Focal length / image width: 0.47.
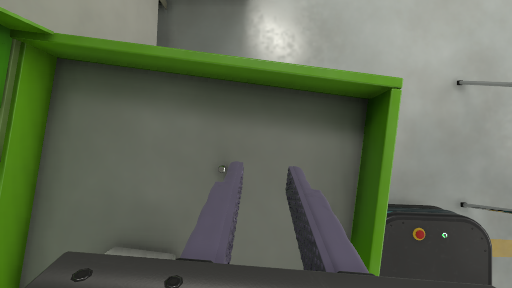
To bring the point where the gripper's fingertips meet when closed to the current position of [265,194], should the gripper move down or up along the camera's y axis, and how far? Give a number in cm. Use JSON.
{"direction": "down", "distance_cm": 4.4}

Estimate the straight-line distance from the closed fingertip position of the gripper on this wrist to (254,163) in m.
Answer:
0.147

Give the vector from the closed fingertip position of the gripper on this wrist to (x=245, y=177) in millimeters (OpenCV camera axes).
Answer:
(-22, 20, 147)

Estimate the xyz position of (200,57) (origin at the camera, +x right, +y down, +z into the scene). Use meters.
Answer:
(-0.067, -0.105, 0.300)

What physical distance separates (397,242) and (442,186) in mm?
496

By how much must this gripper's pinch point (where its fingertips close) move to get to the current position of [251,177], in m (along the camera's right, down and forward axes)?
(-0.014, 0.020, 0.147)

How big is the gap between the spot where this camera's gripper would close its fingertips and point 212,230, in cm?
10.4

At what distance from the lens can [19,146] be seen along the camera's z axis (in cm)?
32.9

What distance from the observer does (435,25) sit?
4.152 ft

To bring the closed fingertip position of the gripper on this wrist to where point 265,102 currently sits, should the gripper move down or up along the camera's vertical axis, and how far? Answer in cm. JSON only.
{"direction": "up", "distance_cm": 8.8}

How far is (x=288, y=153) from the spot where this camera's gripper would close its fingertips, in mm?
152

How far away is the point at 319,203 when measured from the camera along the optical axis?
14.0 cm

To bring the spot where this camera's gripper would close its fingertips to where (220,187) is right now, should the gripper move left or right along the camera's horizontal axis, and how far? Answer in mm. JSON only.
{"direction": "left", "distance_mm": 29}

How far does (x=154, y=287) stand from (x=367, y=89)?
1.050 feet

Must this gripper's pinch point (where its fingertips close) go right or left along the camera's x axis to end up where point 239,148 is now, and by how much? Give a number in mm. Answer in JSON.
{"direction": "left", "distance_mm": 31}

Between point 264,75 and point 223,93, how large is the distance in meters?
0.073

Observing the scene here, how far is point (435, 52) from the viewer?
1261 millimetres

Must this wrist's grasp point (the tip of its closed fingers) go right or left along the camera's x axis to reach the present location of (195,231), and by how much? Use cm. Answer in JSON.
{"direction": "left", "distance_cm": 3.3}

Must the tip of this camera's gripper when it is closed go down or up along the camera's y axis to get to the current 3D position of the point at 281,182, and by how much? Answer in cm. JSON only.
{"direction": "down", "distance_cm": 2.7}

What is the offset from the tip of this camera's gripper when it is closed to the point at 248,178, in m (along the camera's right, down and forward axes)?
(-0.018, 0.021, 0.147)
